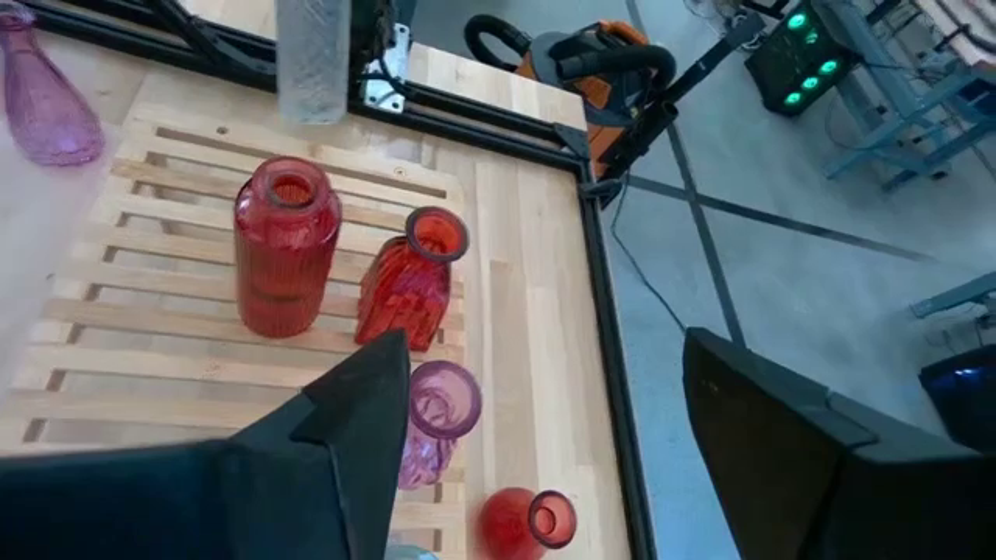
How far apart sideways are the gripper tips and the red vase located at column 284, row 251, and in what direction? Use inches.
For the red vase located at column 284, row 251: 4.6in to the left.
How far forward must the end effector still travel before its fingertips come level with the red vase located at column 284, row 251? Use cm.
Close to 14.7cm.
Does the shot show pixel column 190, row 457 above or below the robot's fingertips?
In the shot, pixel column 190, row 457 is below the robot's fingertips.
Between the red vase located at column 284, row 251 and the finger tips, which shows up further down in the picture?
In the picture, the finger tips appear further down.
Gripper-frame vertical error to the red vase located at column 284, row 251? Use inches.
The up/down offset of the red vase located at column 284, row 251 from the tool axis, in the tool frame, is 0.9in down.
